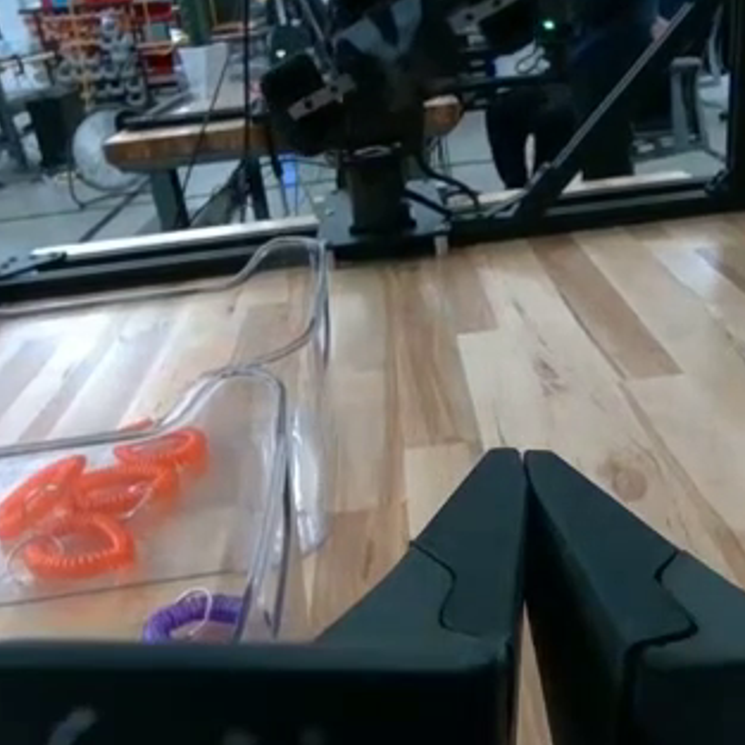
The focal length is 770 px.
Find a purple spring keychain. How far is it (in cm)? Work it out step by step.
Position in the image: (205, 608)
Edge pixels: (143, 629), (241, 598)
Size in the image = √((241 − 143)² + (629 − 598)²) = 103 px
True size ≈ 4.0 cm
Depth = focal length × true size ÷ size in the image = 770 × 4.0 ÷ 103 = 29.9 cm
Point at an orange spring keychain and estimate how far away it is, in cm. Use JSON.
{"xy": [36, 496], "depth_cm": 40.5}
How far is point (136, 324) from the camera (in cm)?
66.6
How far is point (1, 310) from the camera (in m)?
0.742
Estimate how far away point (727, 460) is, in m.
0.397
